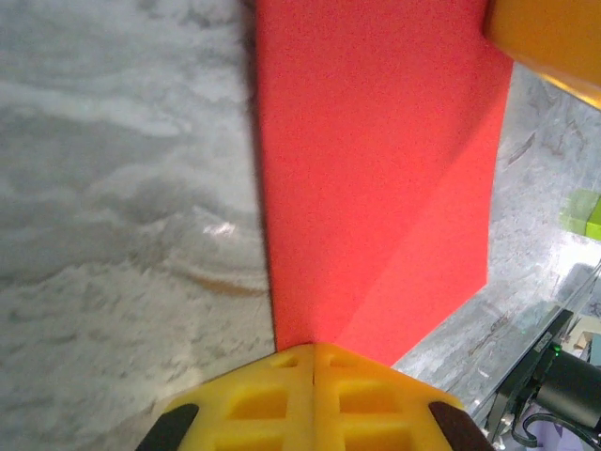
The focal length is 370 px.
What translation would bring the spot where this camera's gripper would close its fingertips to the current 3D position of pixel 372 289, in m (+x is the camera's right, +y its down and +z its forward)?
(0.017, -0.017, 0.009)

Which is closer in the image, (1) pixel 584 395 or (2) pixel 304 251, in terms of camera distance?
(2) pixel 304 251

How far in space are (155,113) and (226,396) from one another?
5.0 cm

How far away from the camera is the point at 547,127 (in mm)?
162

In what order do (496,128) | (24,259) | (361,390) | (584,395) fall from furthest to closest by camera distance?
(584,395), (496,128), (361,390), (24,259)

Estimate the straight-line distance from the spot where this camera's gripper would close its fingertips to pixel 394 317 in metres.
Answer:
0.037

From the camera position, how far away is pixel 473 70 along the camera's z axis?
100 millimetres

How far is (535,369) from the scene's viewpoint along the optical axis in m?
0.355

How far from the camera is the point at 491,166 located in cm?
13.1

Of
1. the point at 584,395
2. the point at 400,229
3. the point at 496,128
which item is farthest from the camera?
the point at 584,395

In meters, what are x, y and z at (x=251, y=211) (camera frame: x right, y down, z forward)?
(-0.010, -0.003, 0.066)

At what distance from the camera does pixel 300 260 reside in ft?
0.255

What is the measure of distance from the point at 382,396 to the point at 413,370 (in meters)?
0.091

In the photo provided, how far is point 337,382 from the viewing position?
70 millimetres

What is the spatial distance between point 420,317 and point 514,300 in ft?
0.460

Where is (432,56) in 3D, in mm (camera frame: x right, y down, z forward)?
(30, -39, 85)

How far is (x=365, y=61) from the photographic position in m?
0.071

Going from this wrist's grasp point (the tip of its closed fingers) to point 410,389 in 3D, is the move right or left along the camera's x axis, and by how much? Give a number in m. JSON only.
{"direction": "right", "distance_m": 0.018}

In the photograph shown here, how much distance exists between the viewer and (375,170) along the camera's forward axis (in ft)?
0.280

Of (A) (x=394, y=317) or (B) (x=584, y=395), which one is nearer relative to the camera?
(A) (x=394, y=317)

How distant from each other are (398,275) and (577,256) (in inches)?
13.58

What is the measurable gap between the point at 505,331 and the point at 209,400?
0.243m

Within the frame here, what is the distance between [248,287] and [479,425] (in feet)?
1.103

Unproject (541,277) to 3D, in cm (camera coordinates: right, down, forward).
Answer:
(17.5, 3.8, 27.0)

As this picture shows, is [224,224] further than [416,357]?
No

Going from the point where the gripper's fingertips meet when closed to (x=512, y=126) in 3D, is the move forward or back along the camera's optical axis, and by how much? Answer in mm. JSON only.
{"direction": "forward", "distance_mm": 41}

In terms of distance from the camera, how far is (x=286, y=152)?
0.214 feet
